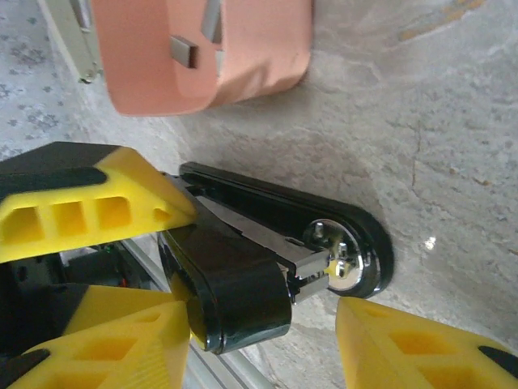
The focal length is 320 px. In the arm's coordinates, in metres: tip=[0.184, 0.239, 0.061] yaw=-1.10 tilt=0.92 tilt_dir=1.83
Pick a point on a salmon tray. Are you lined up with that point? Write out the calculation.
Salmon tray: pixel (267, 49)
Where the gripper would land, going straight down: (263, 314)
Error right in the image ≈ -0.020 m
Error up in the image ≈ 0.076 m
Image right, in the arm's axes = (cos(yaw), sin(yaw)) = (cos(-1.10), sin(-1.10)) = (0.454, -0.891)
Image up, in the arm's axes = (-sin(yaw), cos(yaw)) = (0.891, 0.454)
Move = error right · image right + error up · image up = -0.020 · (0.454, -0.891) + 0.076 · (0.891, 0.454) = (0.059, 0.052) m
New position = tip + move = (0.184, 0.239) + (0.059, 0.052) = (0.243, 0.291) m
Length of the move = √(0.059² + 0.052²) = 0.079 m
Lined up (within 0.02 m)? 0.079 ≥ 0.02, so no
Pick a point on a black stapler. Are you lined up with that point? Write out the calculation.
Black stapler: pixel (275, 243)
Where the gripper would land, going straight down: (263, 314)
Error right in the image ≈ -0.020 m, after correcting for the viewing angle (in raw pixels, the point is right of the landing spot)
Error up in the image ≈ 0.009 m
Image right, in the arm's axes = (cos(yaw), sin(yaw)) = (cos(-1.10), sin(-1.10)) = (0.454, -0.891)
Image up, in the arm's axes = (-sin(yaw), cos(yaw)) = (0.891, 0.454)
Move = error right · image right + error up · image up = -0.020 · (0.454, -0.891) + 0.009 · (0.891, 0.454) = (-0.001, 0.022) m
New position = tip + move = (0.184, 0.239) + (-0.001, 0.022) = (0.183, 0.261) m
Length of the move = √((-0.001)² + 0.022²) = 0.022 m
Lined up (within 0.02 m)? 0.022 ≥ 0.02, so no
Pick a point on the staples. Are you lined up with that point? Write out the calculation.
Staples: pixel (184, 50)
Where the gripper would land, going straight down: (263, 314)
Error right in the image ≈ -0.114 m
Error up in the image ≈ 0.091 m
Image right, in the arm's axes = (cos(yaw), sin(yaw)) = (cos(-1.10), sin(-1.10)) = (0.454, -0.891)
Image up, in the arm's axes = (-sin(yaw), cos(yaw)) = (0.891, 0.454)
Move = error right · image right + error up · image up = -0.114 · (0.454, -0.891) + 0.091 · (0.891, 0.454) = (0.029, 0.143) m
New position = tip + move = (0.184, 0.239) + (0.029, 0.143) = (0.213, 0.382) m
Length of the move = √(0.029² + 0.143²) = 0.146 m
Lined up (within 0.02 m)? 0.146 ≥ 0.02, so no
